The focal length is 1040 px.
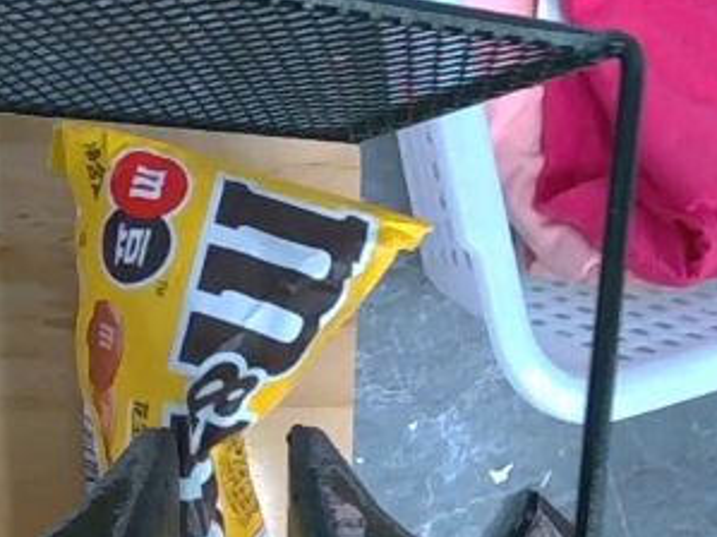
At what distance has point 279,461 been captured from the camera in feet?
0.66

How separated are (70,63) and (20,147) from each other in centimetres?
3.9

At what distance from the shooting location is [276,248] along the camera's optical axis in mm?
155

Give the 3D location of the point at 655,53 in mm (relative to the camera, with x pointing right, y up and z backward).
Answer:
(106, 77, -394)

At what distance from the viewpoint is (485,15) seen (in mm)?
135

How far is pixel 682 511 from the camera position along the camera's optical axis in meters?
0.47

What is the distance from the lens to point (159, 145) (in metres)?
0.17

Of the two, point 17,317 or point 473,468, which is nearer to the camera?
point 17,317

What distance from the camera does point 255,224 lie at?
0.512 feet

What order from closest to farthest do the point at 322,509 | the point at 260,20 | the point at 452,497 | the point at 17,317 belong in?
the point at 322,509 → the point at 260,20 → the point at 17,317 → the point at 452,497

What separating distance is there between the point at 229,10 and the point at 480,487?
329 mm

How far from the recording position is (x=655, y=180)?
1.267 feet

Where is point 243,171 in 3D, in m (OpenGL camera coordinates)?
(-0.018, 0.015, -0.159)

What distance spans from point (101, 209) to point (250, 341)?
36mm

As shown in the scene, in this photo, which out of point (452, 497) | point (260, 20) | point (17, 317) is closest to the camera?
point (260, 20)

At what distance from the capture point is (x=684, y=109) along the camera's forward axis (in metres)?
0.39

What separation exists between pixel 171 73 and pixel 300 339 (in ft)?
0.15

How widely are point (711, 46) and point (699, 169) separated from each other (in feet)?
0.18

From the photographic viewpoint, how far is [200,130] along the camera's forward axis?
20.1cm

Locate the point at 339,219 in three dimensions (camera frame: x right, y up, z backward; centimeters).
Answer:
(-0.3, 0.7, -15.6)

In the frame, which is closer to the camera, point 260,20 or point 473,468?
point 260,20

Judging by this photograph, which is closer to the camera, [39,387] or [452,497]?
[39,387]

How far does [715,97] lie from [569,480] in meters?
0.16
